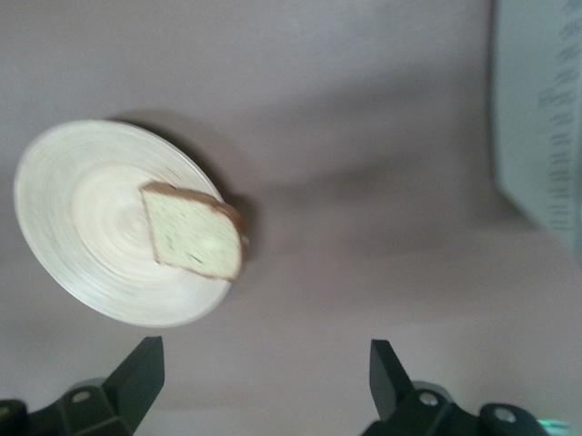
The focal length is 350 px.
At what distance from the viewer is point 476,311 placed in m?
0.470

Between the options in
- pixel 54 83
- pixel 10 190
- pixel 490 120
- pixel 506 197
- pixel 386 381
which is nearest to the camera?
pixel 386 381

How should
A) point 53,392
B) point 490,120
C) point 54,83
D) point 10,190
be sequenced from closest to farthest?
point 490,120, point 54,83, point 10,190, point 53,392

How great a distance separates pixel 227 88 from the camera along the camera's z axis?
1.305 feet

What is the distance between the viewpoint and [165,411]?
67.7cm

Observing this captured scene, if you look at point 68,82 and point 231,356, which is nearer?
point 68,82

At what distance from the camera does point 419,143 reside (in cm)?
39.0

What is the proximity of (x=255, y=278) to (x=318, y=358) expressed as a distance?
17.0cm

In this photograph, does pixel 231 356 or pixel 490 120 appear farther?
pixel 231 356

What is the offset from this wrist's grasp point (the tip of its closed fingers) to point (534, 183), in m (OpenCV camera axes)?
(0.209, -0.090, 0.123)

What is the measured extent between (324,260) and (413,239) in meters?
0.118

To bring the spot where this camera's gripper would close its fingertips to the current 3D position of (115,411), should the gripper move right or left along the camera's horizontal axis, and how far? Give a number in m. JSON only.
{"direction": "left", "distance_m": 0.046}

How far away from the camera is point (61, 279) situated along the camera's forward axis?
514 millimetres

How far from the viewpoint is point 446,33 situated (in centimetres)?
34.1

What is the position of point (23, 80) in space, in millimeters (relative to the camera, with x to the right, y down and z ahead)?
(-335, -173, 432)

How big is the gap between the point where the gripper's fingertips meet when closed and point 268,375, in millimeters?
470

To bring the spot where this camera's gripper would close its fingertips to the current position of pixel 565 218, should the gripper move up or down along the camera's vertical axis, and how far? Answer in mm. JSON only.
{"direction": "up", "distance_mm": 60}

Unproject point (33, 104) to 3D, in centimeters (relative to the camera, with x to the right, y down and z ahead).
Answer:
(-33.2, -14.6, 44.5)

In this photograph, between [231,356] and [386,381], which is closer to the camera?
[386,381]

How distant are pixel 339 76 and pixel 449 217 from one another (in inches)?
8.24

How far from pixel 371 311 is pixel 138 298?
0.347 m

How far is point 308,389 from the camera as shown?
58.6 centimetres

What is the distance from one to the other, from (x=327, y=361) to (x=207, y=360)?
20.5 cm

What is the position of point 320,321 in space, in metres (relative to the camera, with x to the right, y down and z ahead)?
(0.040, 0.150, 0.520)

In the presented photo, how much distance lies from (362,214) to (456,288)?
16.2cm

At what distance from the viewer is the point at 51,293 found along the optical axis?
1.931 feet

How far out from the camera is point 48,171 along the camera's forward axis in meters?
0.446
